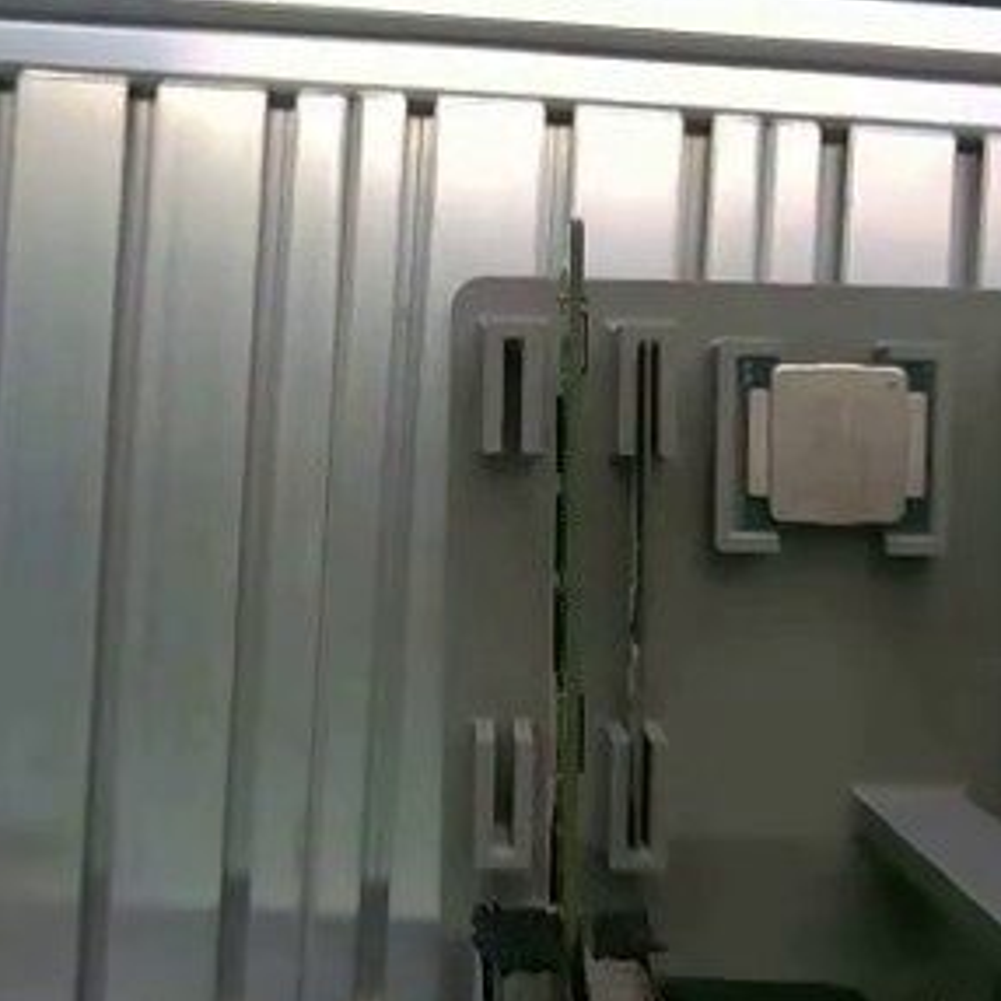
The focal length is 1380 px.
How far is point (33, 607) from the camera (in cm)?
38.8
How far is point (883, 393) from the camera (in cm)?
37.7
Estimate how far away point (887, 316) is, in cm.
39.1
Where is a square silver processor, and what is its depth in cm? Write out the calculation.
Position in the image: (838, 428)
Endpoints: (834, 365), (834, 523)
Apparent span = 523 - 365 = 158 px
Actual span ≈ 4.3 cm
Depth = focal length × actual span / apparent span = 1380 × 4.3 / 158 = 37.6 cm
